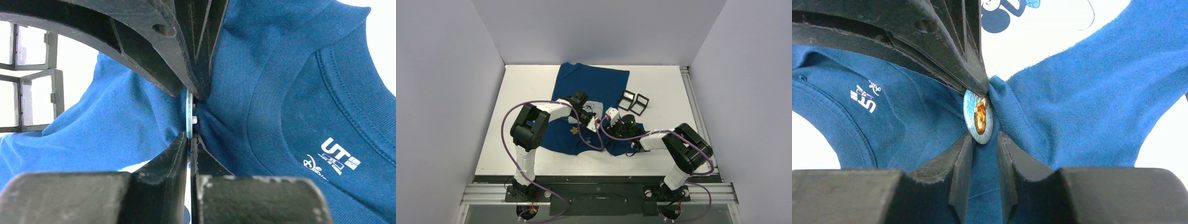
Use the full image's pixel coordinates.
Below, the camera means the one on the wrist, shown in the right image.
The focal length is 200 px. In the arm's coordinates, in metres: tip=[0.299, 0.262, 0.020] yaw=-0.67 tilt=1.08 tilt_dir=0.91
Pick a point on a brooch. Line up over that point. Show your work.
Brooch: at (979, 116)
Spot straight below the gripper: (984, 136)
Offset right in the picture ≈ -0.004 m
Offset up in the picture ≈ 0.013 m
Picture right, in the arm's axes = (cos(yaw), sin(yaw)) = (cos(-0.67), sin(-0.67)) = (0.784, -0.621)
Picture up, in the arm's axes = (-sin(yaw), cos(yaw)) = (0.621, 0.784)
Move = offset right * picture right + offset up * picture up = -0.004 * (0.784, -0.621) + 0.013 * (0.621, 0.784) = (0.005, 0.013) m
New position = tip + move = (0.299, 0.262) + (0.005, 0.013) = (0.304, 0.275) m
Length of the move = sqrt(0.005^2 + 0.013^2) = 0.014 m
Lined up before the move (within 0.02 m)? 0.014 < 0.02, so yes
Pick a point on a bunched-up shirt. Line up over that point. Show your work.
Bunched-up shirt: at (1072, 103)
Spot straight below the gripper: (984, 136)
Offset right in the picture ≈ 0.066 m
Offset up in the picture ≈ 0.025 m
Picture right, in the arm's axes = (cos(yaw), sin(yaw)) = (cos(-0.67), sin(-0.67)) = (0.784, -0.621)
Picture up, in the arm's axes = (-sin(yaw), cos(yaw)) = (0.621, 0.784)
Move = offset right * picture right + offset up * picture up = 0.066 * (0.784, -0.621) + 0.025 * (0.621, 0.784) = (0.067, -0.021) m
New position = tip + move = (0.299, 0.262) + (0.067, -0.021) = (0.366, 0.241) m
Length of the move = sqrt(0.067^2 + (-0.021)^2) = 0.070 m
Lined up before the move (within 0.02 m)? 0.070 >= 0.02, so no
